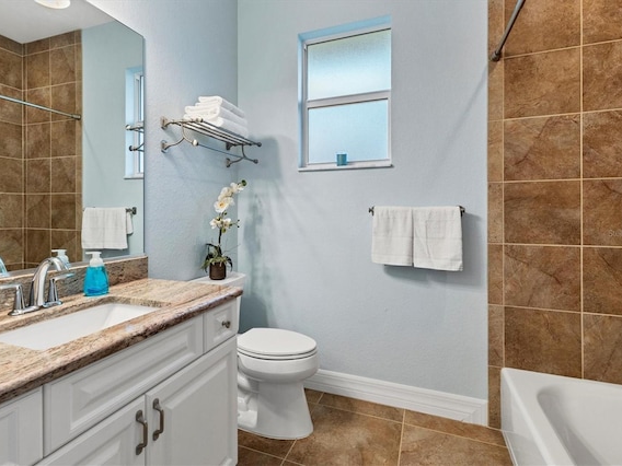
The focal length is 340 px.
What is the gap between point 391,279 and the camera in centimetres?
205

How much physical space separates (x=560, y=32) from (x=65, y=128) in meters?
2.25

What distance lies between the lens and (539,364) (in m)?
1.78

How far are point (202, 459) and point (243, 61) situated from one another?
90.1 inches

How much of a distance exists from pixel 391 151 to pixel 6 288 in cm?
185

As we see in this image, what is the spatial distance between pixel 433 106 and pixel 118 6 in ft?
5.29

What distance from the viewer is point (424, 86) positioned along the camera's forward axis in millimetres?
1948

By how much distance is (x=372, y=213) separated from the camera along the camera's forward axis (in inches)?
79.6

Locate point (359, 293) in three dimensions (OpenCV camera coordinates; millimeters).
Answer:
(295, 372, 2112)

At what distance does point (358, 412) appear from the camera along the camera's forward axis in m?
1.95

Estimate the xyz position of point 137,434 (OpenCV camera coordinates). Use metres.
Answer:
(-0.46, 0.53, 0.88)

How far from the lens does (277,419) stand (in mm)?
1714

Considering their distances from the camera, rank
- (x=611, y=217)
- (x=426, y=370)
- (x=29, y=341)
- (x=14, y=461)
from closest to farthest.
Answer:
(x=14, y=461)
(x=29, y=341)
(x=611, y=217)
(x=426, y=370)

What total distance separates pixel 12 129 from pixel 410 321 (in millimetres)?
1996

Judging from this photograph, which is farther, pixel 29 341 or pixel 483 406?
pixel 483 406

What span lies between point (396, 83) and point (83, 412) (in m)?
2.04

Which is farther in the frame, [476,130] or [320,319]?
[320,319]

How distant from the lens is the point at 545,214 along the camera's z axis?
5.75 feet

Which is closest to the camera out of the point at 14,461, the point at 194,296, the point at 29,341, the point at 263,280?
the point at 14,461

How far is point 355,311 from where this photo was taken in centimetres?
212

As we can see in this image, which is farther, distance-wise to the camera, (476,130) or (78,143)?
(476,130)

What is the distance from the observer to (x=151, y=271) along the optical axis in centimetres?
166

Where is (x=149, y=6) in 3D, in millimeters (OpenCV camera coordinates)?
(-782, -1098, 1625)
